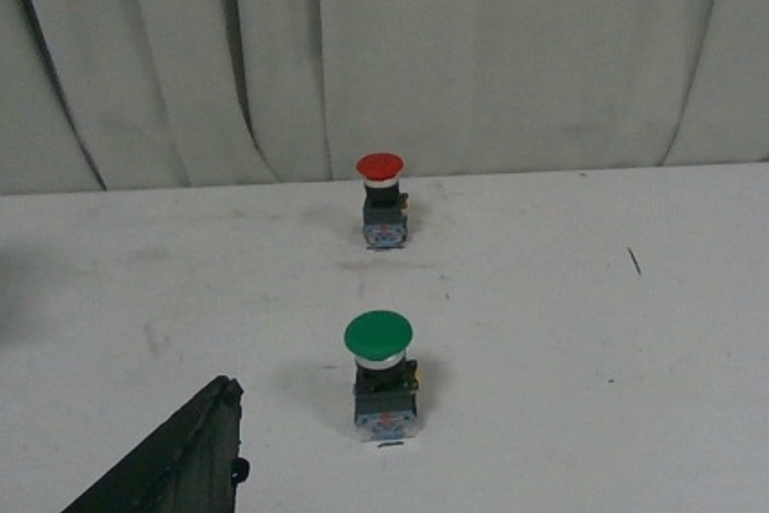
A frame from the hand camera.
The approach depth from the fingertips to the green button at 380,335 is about 0.231m.
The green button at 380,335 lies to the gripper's left.
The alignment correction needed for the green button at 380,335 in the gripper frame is 0.045m to the left and 0.181m down.
